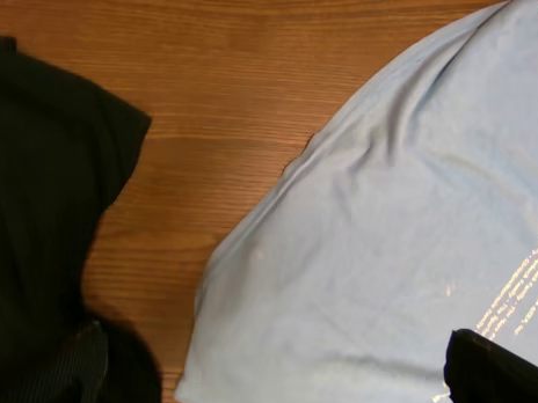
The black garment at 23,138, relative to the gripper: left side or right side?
left
